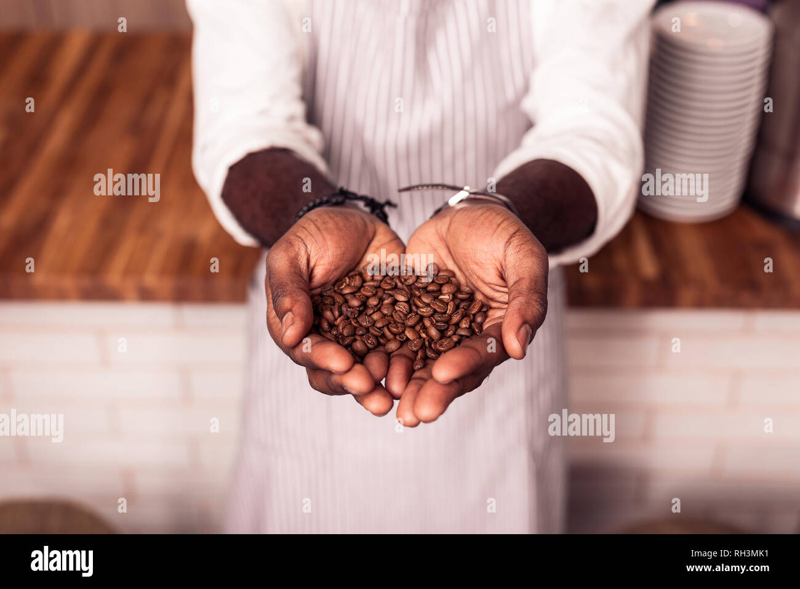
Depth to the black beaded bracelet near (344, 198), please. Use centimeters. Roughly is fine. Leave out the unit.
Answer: 80
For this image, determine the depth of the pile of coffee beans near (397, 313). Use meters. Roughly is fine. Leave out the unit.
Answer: 0.77
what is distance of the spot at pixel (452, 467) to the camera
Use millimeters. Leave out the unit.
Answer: 923
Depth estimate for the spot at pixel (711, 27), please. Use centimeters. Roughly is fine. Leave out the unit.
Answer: 102
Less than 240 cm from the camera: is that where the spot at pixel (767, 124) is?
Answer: Yes
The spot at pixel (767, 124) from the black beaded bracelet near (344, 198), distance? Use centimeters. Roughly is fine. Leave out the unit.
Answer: 46
